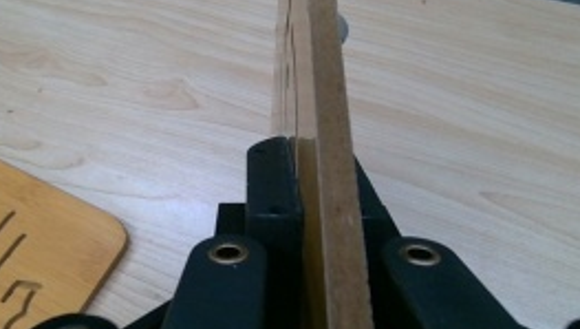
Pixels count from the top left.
Compare the depth of the point at <87, 325> and the lifted coaster at pixel <318, 62>. Which is farther? the lifted coaster at pixel <318, 62>
How far is the point at <534, 226> from where the picture was taken, in inches? around 10.1 inches
What's the straight distance from the lifted coaster at pixel <318, 62> over to the point at <87, 325>, in inches? around 2.2 inches
Along the viewing direction, how far away is the point at <265, 32>, in inches? around 13.1 inches
How far from the camera would you say the point at <177, 272> is, in inches? around 9.5 inches
how far is the point at <177, 272> from the point at <534, 226> in real life
Measure in inches. around 7.3 inches
camera distance: the point at <23, 224> less than the point at <338, 327>? (yes/no) no
